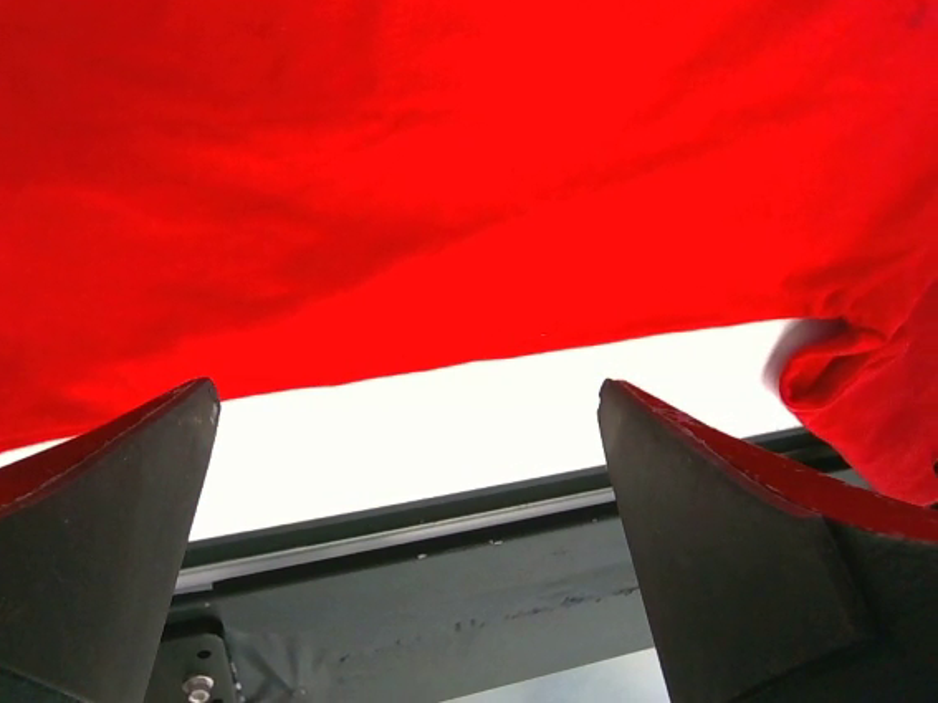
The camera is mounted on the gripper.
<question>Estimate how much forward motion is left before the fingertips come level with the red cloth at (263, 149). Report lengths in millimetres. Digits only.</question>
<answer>89</answer>
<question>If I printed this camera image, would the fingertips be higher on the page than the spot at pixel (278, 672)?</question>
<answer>yes</answer>
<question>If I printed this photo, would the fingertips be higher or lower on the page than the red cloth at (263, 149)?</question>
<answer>lower</answer>
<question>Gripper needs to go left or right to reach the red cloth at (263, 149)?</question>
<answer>left</answer>
